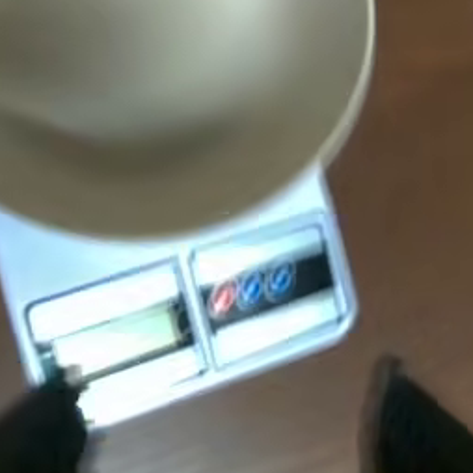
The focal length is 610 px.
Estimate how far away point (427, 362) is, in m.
0.321
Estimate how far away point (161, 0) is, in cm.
26.2
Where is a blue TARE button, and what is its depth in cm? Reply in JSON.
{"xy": [280, 278], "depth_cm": 28.5}
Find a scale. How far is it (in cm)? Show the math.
Position in the image: (164, 319)
Edge pixels: (12, 323), (339, 237)
Apparent size = √((339 - 12)² + (323 - 237)²) = 338 px
Physical size ≈ 15.3 cm
Distance = focal length · physical size / apparent size = 610 · 15.3 / 338 = 27.6 cm
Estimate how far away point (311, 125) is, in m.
0.217
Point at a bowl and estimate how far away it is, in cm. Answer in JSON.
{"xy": [110, 4], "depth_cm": 25.7}
